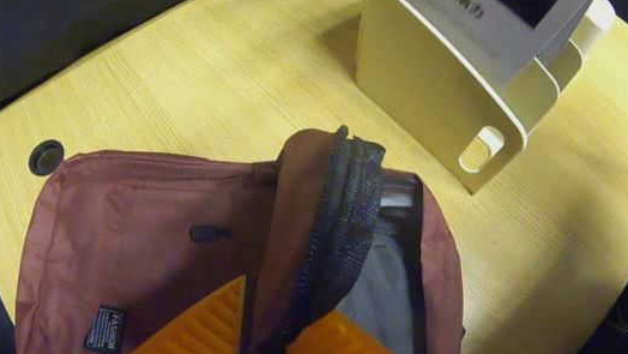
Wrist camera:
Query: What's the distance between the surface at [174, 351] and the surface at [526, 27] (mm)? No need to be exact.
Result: 330 mm
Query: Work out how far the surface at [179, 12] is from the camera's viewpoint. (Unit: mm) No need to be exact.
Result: 495 mm
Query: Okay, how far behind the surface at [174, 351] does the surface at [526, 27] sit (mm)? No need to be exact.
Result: 165 mm
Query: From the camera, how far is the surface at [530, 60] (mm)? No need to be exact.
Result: 278 mm
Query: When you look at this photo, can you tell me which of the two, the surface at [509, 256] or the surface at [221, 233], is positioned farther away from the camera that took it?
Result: the surface at [509, 256]
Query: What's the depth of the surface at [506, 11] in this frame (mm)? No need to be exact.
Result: 262 mm
